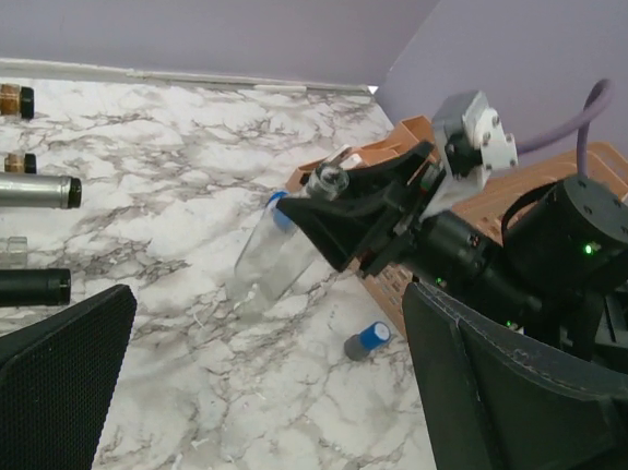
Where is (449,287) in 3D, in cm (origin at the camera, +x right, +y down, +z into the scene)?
(9.9, 3.9, 35.4)

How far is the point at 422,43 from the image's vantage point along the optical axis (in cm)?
98.7

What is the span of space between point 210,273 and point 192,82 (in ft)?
1.23

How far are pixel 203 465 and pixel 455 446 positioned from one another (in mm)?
420

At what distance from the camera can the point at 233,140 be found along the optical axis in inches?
29.59

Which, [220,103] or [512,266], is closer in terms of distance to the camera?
[512,266]

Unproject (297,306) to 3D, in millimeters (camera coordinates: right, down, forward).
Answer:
(-23, 95, 627)

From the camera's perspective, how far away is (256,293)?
60.0 centimetres

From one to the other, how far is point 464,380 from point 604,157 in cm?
77.3

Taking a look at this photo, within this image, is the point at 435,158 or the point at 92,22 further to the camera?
the point at 92,22

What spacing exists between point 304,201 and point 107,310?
269mm

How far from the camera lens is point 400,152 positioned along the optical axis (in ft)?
2.81

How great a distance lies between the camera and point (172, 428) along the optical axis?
46.6 cm

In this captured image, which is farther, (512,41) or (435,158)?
(512,41)

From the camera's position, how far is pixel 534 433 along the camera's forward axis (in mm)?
76

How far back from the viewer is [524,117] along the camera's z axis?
2.793 feet

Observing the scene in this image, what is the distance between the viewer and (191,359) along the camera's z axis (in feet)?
1.69

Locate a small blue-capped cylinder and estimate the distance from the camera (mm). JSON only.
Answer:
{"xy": [367, 340], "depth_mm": 592}
